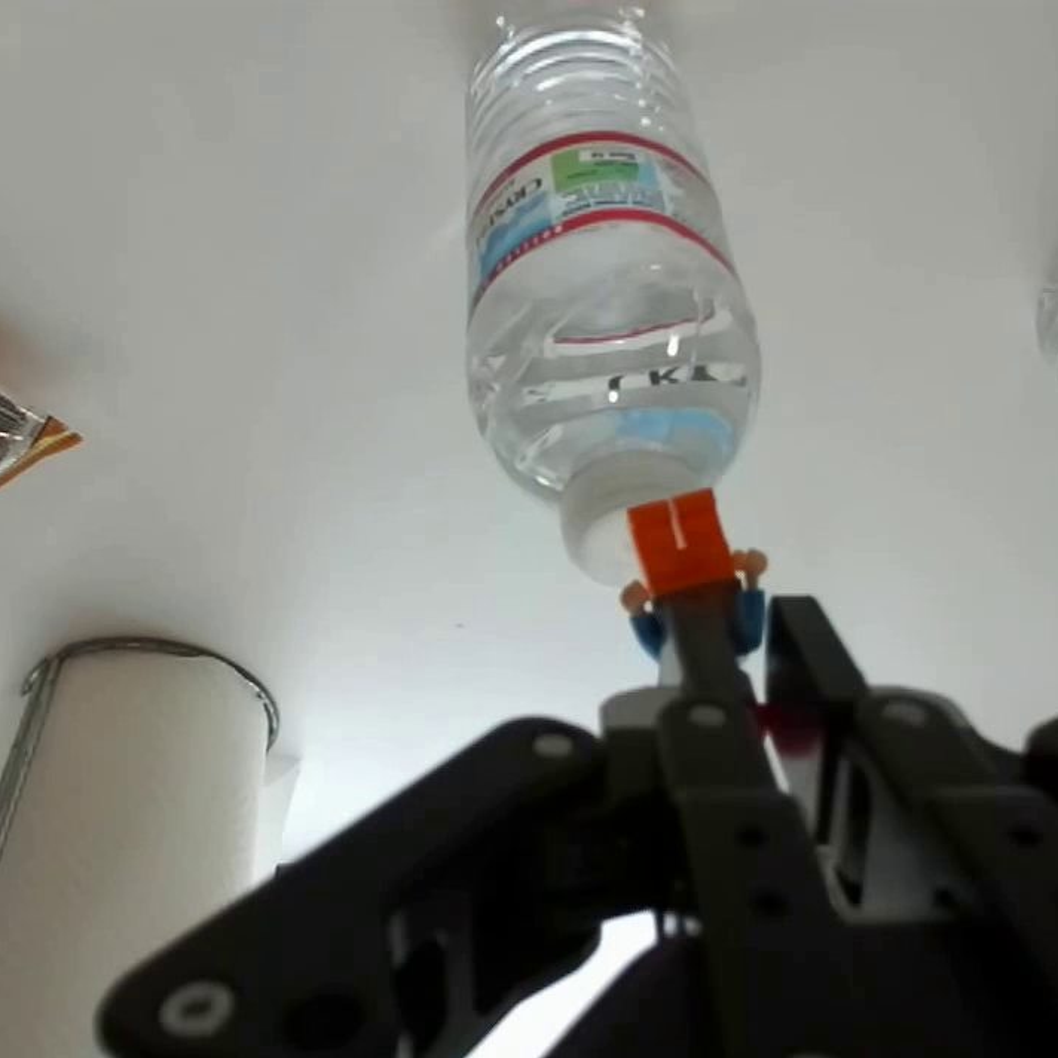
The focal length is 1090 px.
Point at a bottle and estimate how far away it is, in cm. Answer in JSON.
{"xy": [612, 361], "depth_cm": 21.0}
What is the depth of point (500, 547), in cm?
49.5
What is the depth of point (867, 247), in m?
0.39
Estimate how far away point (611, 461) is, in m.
0.20
